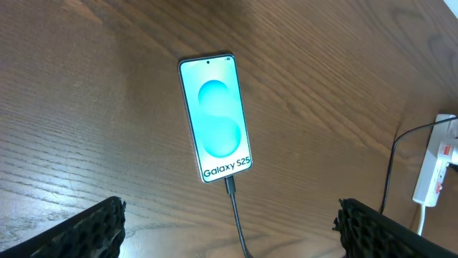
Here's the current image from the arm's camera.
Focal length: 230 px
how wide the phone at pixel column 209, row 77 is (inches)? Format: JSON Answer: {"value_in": 2.7}
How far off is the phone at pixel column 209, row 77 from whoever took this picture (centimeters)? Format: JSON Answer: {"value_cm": 26.8}
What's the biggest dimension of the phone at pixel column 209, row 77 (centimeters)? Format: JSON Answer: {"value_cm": 14.4}
